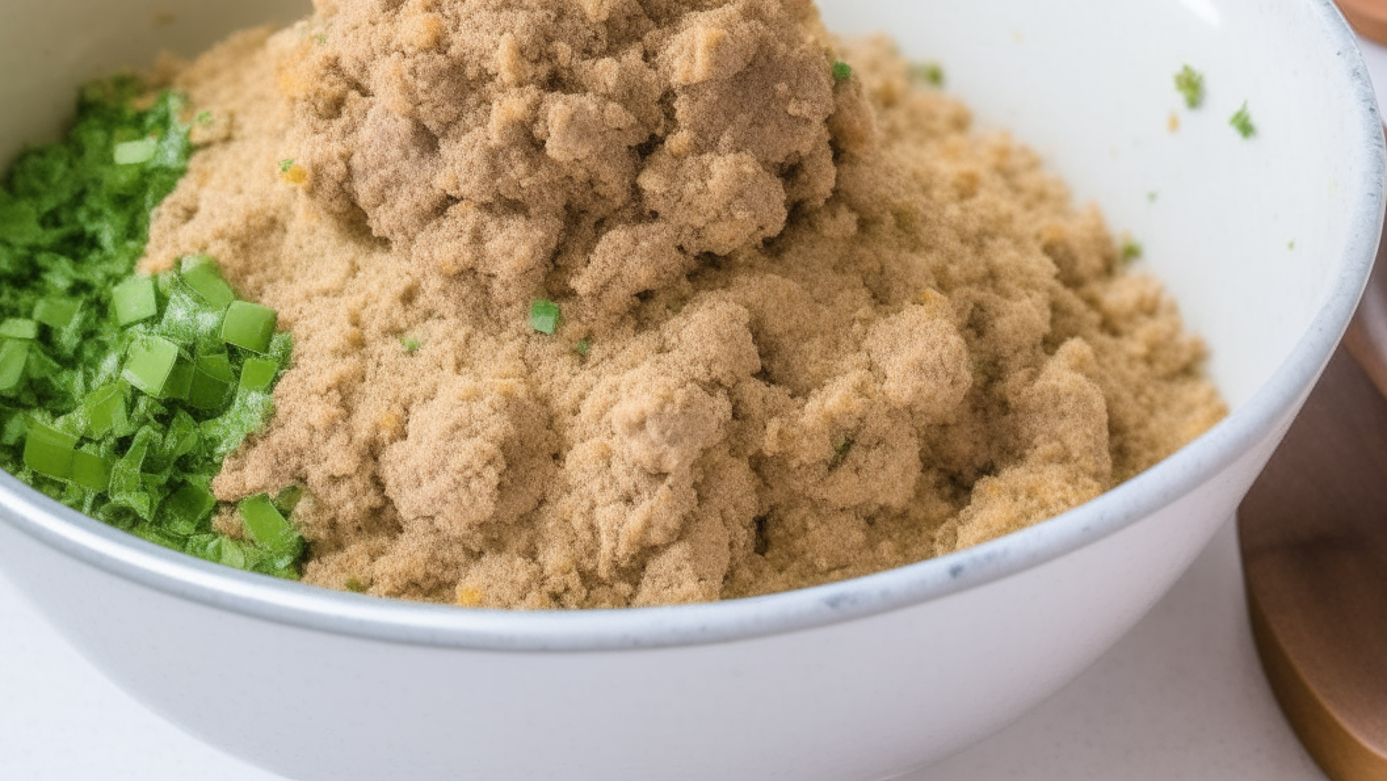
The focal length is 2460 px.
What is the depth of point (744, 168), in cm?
37.3
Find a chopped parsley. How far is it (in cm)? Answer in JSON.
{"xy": [100, 341], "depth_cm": 39.6}
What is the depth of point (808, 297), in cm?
38.3
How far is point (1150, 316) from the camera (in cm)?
42.2
